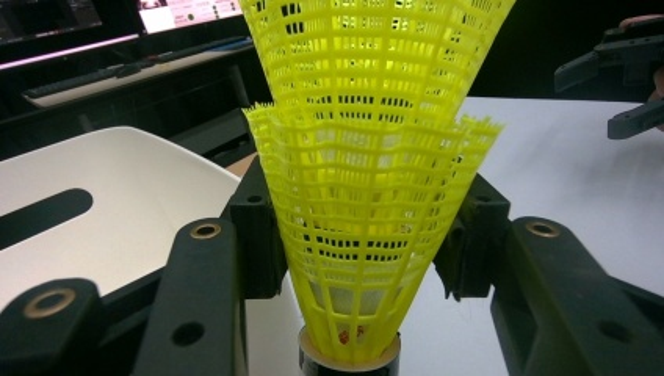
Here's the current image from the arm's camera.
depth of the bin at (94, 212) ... 29.3 cm
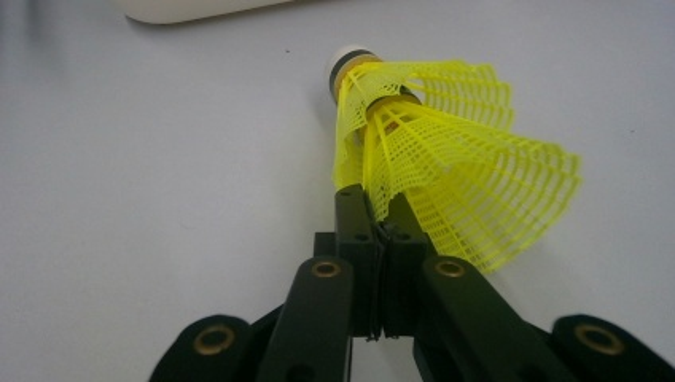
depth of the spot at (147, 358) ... 10.5 cm
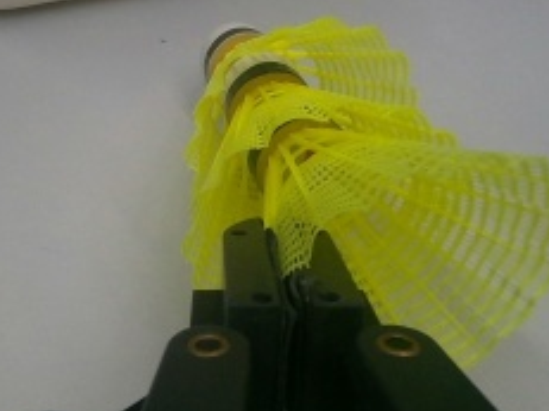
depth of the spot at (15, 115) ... 17.6 cm
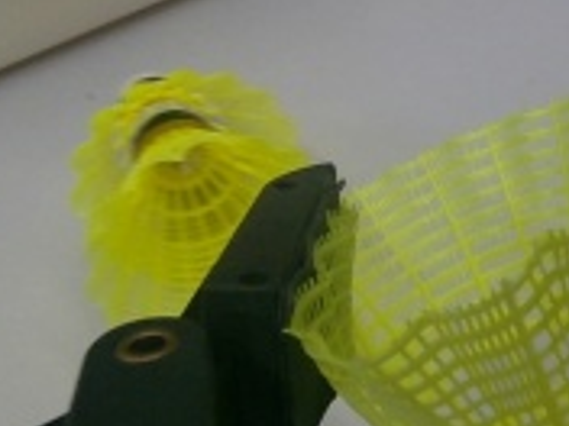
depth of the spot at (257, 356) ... 7.7 cm
